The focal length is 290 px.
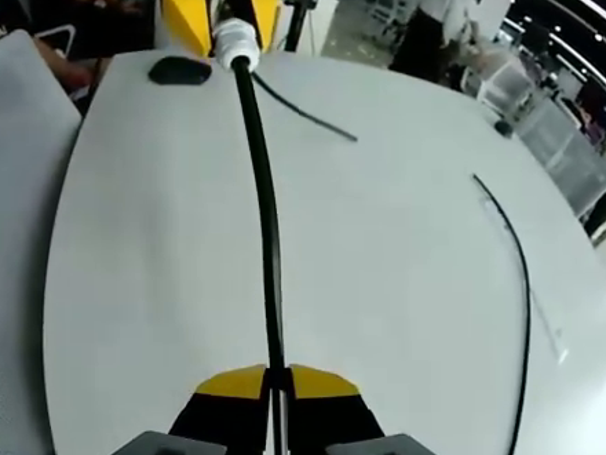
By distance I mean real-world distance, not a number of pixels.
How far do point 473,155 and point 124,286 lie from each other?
625 mm

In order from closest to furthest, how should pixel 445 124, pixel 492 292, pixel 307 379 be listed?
pixel 307 379, pixel 492 292, pixel 445 124

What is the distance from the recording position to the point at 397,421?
0.192 m

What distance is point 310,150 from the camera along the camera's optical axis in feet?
1.170

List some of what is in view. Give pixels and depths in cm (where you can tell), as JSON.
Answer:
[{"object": "gland", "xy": [237, 47], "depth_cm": 10.7}, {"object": "cable", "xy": [265, 215]}]

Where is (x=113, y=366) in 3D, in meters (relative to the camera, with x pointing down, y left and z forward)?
(0.099, 0.129, 0.157)

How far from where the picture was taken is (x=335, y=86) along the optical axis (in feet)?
1.653

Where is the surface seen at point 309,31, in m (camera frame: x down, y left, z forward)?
(-1.330, -0.082, 1.672)

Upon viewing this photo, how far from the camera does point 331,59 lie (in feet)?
1.969

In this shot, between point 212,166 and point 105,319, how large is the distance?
0.618 feet

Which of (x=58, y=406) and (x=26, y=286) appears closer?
(x=58, y=406)

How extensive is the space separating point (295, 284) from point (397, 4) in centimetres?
500.4

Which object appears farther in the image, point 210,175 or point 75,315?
point 210,175

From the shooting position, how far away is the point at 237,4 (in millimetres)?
122

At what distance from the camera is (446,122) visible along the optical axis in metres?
0.583

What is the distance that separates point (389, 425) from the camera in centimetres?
18.9

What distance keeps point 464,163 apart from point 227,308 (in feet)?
1.599

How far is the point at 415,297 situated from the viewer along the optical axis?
271 mm
